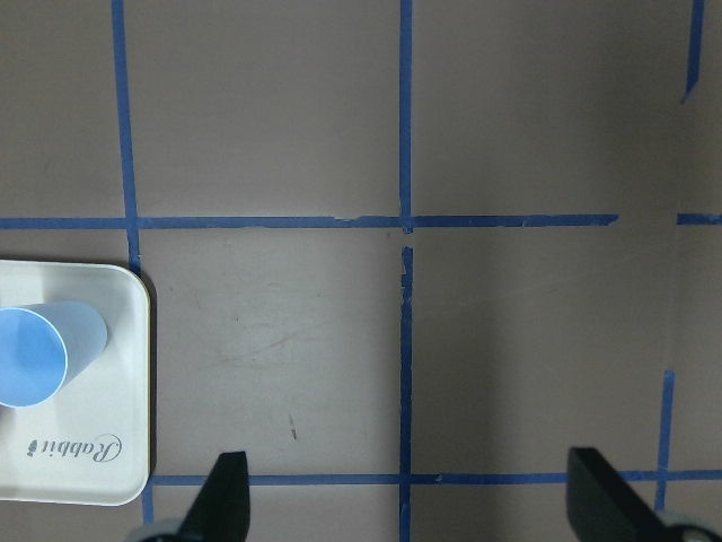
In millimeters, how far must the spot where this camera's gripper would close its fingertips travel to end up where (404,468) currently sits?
349

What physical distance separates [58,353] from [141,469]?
12.9 centimetres

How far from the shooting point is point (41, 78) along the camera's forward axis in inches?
17.35

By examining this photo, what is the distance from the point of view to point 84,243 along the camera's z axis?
1.505 ft

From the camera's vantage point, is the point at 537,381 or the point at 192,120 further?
the point at 537,381

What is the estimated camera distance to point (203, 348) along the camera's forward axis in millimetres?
471

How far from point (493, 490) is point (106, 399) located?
14.42 inches

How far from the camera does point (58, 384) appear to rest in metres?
0.406

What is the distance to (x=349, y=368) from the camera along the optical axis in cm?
47.4

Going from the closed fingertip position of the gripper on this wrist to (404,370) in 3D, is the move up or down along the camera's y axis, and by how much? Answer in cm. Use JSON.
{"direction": "down", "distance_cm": 3.1}

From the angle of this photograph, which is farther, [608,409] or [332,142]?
[608,409]

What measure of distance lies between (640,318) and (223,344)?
37.4cm

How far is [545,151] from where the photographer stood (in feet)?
1.474

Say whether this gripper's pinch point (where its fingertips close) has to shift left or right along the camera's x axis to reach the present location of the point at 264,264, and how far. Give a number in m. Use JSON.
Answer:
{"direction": "left", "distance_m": 0.100}

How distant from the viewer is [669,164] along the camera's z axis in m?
0.451

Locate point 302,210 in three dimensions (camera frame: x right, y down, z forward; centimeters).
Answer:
(-5.3, -5.4, 45.5)

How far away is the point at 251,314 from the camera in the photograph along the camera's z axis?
0.467 meters

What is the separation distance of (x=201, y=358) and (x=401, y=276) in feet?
0.638

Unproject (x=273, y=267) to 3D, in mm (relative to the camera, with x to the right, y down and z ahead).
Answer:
(-80, -5, 462)

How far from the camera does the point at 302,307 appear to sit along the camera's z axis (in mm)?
466

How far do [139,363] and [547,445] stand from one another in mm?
380

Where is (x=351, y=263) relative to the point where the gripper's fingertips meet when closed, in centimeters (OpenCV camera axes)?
(-2.4, -6.6, 30.1)

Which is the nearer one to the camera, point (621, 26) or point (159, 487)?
point (621, 26)

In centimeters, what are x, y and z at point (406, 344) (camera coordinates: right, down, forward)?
(3.8, 6.5, 47.1)

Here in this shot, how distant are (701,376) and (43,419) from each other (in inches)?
23.72
